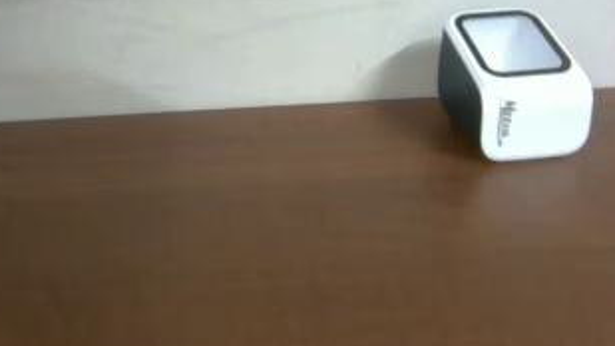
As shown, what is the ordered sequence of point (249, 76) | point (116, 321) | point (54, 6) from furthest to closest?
point (249, 76) > point (54, 6) > point (116, 321)

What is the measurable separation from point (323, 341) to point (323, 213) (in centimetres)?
12.7

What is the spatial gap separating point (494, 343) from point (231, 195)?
0.214 metres

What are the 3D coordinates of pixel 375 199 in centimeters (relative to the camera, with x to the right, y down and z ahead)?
(4.7, 2.0, 47.9)

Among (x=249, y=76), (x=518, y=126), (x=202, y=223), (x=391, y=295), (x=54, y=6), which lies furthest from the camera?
(x=249, y=76)

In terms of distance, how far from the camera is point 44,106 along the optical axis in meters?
0.602

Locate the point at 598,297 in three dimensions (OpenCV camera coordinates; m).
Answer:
(0.164, 0.072, 0.390)

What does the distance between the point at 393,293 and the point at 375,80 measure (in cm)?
29.9

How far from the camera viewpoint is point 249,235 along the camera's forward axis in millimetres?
436

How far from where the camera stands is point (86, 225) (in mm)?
441

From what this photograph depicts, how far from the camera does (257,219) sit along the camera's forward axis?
1.488ft

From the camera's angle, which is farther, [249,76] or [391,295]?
[249,76]

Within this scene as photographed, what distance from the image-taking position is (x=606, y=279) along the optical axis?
40.5 centimetres

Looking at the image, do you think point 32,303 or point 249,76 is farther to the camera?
point 249,76

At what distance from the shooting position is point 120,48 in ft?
1.927

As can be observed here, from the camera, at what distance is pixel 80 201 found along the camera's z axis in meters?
0.471

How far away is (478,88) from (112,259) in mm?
302

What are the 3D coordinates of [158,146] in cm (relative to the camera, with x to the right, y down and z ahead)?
(-13.1, -2.3, 55.4)

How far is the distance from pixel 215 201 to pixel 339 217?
3.60 inches

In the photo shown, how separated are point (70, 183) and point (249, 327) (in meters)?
0.219

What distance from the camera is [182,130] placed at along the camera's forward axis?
0.583 m

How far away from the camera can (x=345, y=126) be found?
59.0 centimetres
